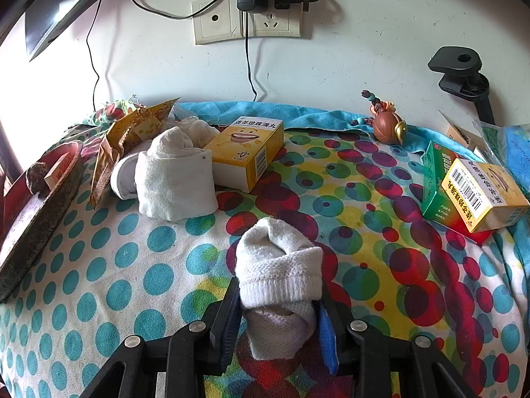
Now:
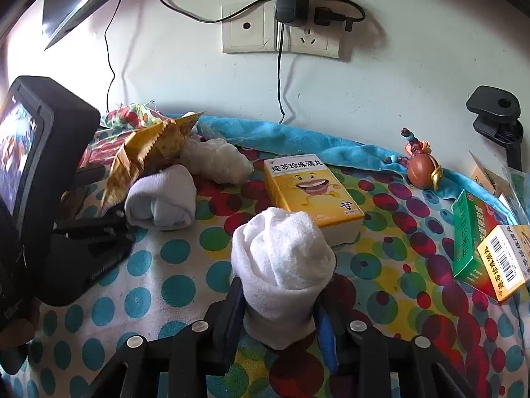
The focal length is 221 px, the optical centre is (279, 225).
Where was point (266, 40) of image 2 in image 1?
[233, 29]
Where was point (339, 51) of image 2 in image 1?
[300, 30]
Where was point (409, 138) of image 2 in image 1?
[370, 99]
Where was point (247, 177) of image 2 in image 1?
hidden
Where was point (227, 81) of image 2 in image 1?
[202, 69]
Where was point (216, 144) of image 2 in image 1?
[188, 122]
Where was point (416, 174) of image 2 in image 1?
[380, 130]
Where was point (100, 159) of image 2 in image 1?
[90, 152]
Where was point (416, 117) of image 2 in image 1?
[380, 83]
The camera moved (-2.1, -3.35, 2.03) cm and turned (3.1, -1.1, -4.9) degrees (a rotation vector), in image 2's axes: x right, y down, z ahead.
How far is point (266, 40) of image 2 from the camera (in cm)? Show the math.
In image 1: (233, 29)
Lens distortion: too large to triangulate
Depth ≈ 22.4 cm
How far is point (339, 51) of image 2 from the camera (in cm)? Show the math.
In image 1: (300, 30)
Lens distortion: too large to triangulate
Depth ≈ 21.8 cm
